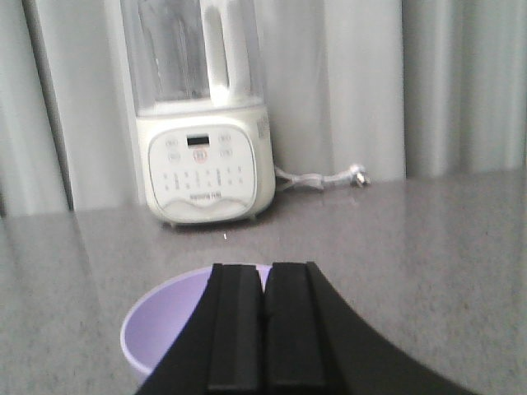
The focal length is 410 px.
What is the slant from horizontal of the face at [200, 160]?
87 degrees.
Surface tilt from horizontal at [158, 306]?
65 degrees.
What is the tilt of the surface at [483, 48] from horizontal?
90 degrees.
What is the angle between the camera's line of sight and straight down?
73 degrees.
